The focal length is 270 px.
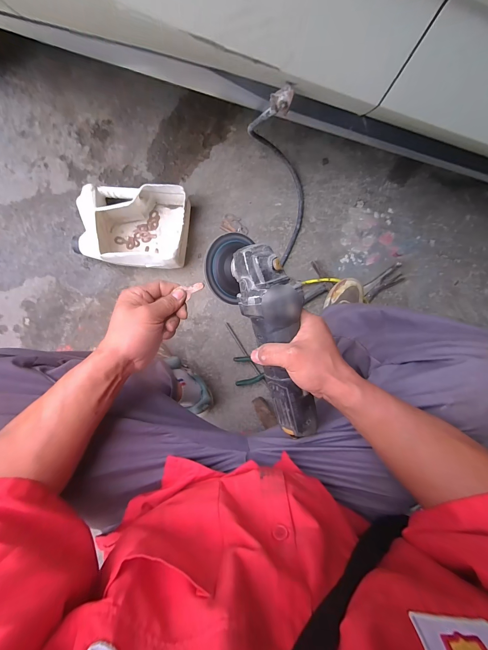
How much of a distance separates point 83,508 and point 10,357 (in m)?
0.214

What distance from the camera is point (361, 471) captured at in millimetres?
351

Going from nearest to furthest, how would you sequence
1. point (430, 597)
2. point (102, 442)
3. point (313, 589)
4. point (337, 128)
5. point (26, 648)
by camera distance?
point (26, 648) < point (430, 597) < point (313, 589) < point (102, 442) < point (337, 128)

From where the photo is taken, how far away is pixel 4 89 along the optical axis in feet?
2.395

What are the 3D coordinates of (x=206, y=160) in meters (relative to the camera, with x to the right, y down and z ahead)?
(-0.111, -0.491, 0.799)

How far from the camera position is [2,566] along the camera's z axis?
0.643ft

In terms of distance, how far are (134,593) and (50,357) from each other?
0.304 metres

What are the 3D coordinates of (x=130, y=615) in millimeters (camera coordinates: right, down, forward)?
(-74, 190, 175)

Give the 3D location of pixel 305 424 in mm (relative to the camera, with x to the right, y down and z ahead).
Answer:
(81, 132, 354)

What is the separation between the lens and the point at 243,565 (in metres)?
0.215

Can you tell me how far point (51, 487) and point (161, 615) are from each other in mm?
178

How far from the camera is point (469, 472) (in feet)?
0.860

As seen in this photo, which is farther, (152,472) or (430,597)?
(152,472)

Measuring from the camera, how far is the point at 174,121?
79.9 centimetres

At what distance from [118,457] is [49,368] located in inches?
5.97

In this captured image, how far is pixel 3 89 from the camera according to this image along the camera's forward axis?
731mm

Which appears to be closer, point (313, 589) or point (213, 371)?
point (313, 589)

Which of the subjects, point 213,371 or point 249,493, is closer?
point 249,493

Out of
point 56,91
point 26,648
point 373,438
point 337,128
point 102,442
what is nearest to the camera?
point 26,648

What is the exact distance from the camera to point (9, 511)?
0.787ft

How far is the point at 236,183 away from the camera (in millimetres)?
785

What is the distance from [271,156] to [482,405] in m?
0.774

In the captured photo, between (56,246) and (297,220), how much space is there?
689mm
